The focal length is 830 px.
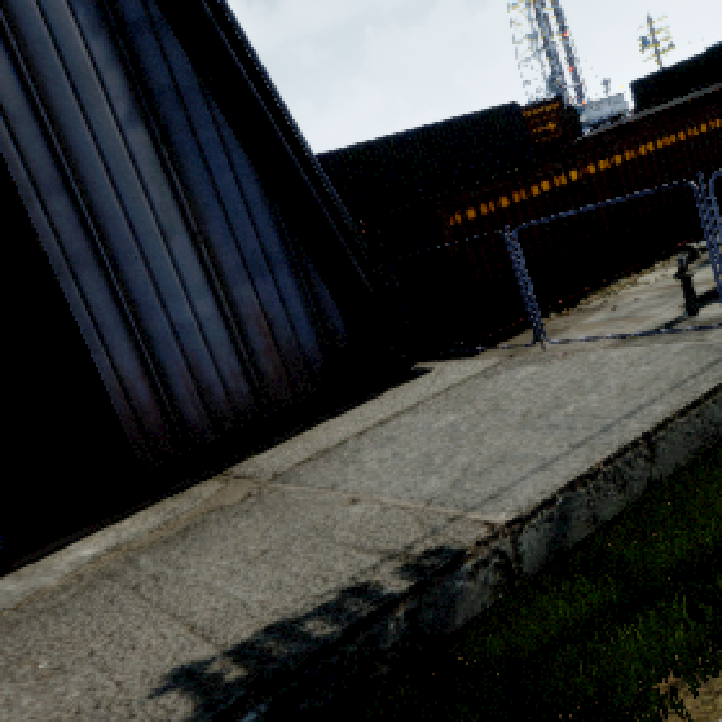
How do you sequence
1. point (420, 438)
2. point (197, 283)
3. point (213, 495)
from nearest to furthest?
point (420, 438) → point (213, 495) → point (197, 283)

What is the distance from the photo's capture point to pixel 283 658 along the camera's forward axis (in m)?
5.31

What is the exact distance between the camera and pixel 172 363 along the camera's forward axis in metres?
11.4

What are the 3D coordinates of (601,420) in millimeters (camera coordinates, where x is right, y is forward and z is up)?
(2326, 7728, -587)

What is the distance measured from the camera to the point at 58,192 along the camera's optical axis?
10.8 meters

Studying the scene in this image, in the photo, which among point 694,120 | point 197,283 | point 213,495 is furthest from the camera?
point 694,120

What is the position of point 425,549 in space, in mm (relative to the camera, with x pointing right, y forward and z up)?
(511, 6205, -1458)

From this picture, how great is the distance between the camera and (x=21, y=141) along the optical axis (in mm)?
10674

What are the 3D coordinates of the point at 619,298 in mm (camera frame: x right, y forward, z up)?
(5271, 16436, 1213)

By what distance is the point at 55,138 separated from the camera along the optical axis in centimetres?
1087

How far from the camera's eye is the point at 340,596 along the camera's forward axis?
594 centimetres

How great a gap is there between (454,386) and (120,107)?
565 centimetres

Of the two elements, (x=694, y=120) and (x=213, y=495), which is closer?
(x=213, y=495)

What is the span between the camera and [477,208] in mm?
16058

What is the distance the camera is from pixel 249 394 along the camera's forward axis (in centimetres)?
1195

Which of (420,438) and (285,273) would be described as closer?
(420,438)

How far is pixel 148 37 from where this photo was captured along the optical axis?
11550 mm

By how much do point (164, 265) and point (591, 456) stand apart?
22.2ft

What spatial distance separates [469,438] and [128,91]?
650 centimetres

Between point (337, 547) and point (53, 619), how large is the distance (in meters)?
2.86

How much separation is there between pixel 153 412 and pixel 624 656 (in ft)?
25.4

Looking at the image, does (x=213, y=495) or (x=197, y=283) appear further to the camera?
(x=197, y=283)

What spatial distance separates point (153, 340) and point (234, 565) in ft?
15.3
